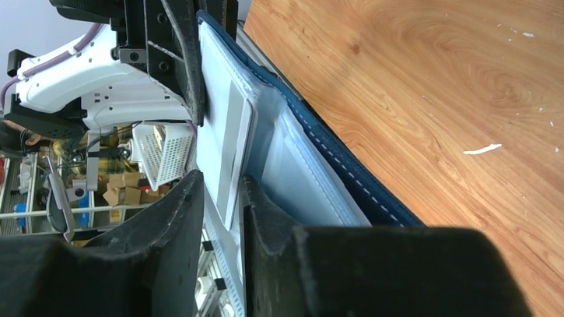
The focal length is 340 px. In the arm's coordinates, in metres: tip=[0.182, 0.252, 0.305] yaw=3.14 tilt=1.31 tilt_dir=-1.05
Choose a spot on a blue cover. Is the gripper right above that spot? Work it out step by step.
Blue cover: pixel (384, 210)
Going straight down, the gripper lands at: (533, 173)
Gap right in the image ≈ 0.072 m (measured parallel to the ground, though from here the point appears left of the landing spot)
Gap up in the image ≈ -0.009 m
Image right, in the arm's axes = (cos(yaw), sin(yaw)) = (cos(3.14), sin(3.14)) = (-1.000, 0.002)
Image up, in the arm's axes = (-sin(yaw), cos(yaw)) = (-0.002, -1.000)
Move = gap right × image right + gap up × image up = 0.072 × (-1.000, 0.002) + (-0.009) × (-0.002, -1.000) = (-0.072, 0.009) m
Goal = tip + move = (0.182, 0.252) + (-0.072, 0.009) = (0.110, 0.261) m
Distance to move = √((-0.072)² + 0.009²) = 0.073 m
Lined up (within 0.02 m)? 0.073 ≥ 0.02, so no
